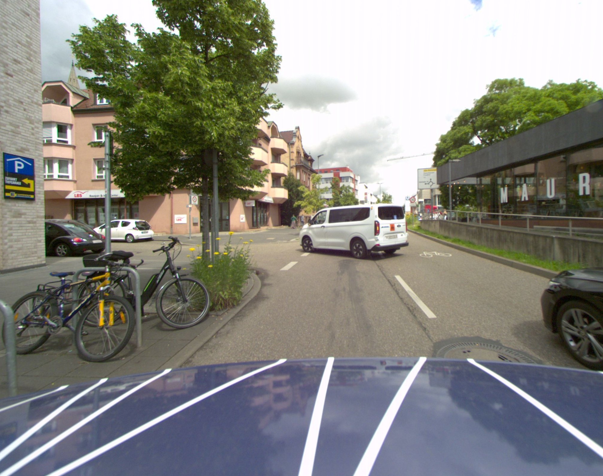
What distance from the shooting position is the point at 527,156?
11.5 metres

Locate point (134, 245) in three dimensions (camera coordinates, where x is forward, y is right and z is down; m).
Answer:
(17.86, -9.99, 0.37)

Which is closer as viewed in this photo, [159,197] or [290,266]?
[159,197]

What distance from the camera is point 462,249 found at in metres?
10.4

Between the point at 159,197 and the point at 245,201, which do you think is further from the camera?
the point at 245,201

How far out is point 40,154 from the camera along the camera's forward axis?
30.4 ft

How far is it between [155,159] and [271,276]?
175 inches

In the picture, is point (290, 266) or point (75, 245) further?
point (75, 245)

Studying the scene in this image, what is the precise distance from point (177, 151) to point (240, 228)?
2048 cm

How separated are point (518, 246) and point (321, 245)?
6870 millimetres

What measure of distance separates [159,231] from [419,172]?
2168 cm

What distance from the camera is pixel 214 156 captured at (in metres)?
3.94

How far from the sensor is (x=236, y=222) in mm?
23920

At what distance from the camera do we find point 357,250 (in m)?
9.52

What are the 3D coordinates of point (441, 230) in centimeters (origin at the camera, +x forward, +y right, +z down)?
(1544, 844, -41)

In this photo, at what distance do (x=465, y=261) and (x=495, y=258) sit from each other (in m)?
0.88

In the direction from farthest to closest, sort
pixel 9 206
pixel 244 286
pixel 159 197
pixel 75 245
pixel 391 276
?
pixel 75 245
pixel 9 206
pixel 391 276
pixel 159 197
pixel 244 286

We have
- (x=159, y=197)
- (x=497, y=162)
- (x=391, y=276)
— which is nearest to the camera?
(x=159, y=197)

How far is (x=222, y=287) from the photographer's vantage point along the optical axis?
4.45 m

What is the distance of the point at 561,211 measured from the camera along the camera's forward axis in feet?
35.1

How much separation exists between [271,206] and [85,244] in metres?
20.6

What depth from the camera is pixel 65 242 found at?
39.8ft

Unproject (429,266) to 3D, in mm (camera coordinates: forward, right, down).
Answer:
(8169, 4049, 906)
